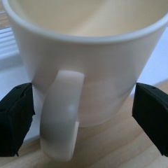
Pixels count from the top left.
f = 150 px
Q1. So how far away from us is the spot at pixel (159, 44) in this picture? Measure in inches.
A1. I'd say 7.5 inches.

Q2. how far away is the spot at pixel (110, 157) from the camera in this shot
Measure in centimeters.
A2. Roughly 13.1 centimeters.

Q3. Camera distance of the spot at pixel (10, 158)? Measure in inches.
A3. Its depth is about 4.8 inches.

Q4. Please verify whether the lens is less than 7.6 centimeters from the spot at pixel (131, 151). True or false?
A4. false

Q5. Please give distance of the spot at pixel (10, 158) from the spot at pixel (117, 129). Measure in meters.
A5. About 0.098 meters, straight-line.

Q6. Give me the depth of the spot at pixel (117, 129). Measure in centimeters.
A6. Estimated at 14.5 centimeters.

